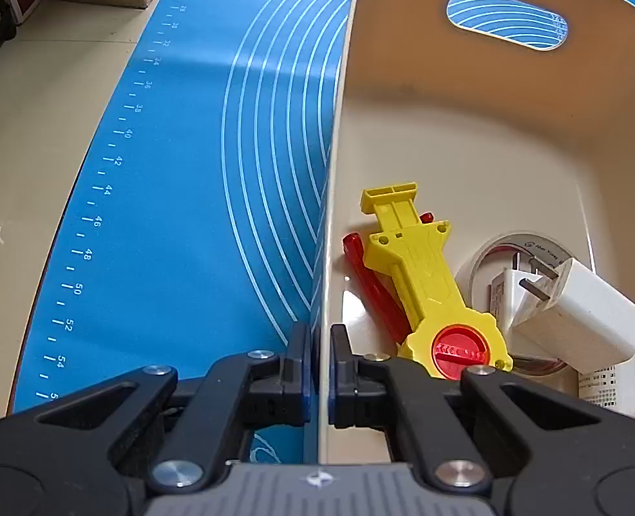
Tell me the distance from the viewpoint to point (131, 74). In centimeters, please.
27.8
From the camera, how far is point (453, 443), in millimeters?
67
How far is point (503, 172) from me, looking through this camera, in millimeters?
289
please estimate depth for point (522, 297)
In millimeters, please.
227
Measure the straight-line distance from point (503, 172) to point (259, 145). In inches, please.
6.0
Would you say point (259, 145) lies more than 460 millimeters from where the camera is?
no
